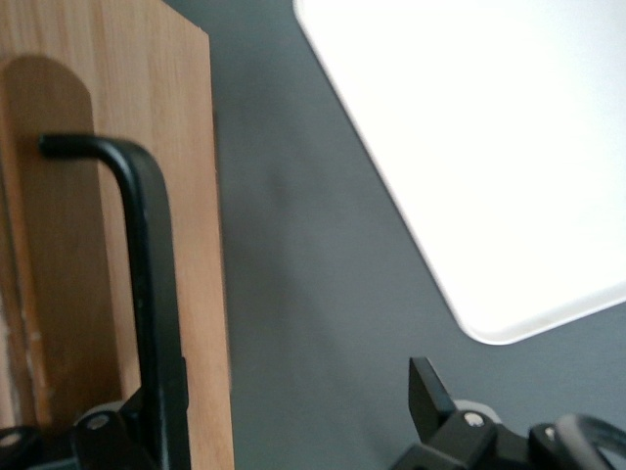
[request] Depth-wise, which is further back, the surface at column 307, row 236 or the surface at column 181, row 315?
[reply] the surface at column 307, row 236
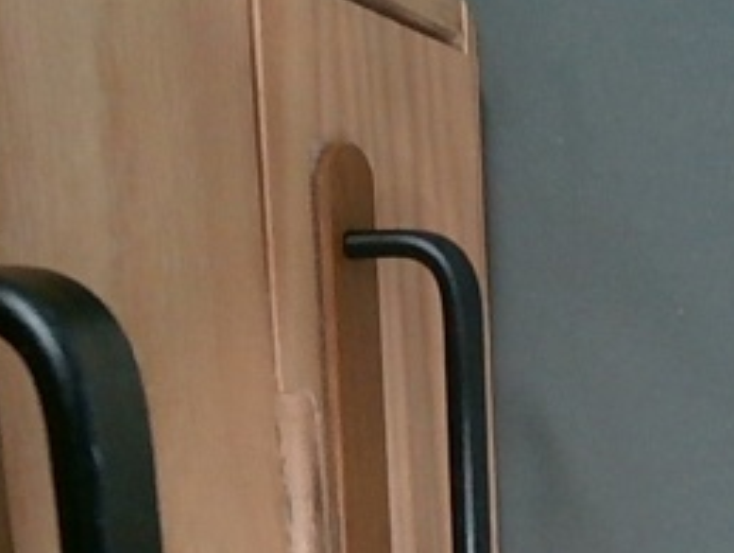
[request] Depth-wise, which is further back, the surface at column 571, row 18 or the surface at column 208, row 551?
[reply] the surface at column 571, row 18
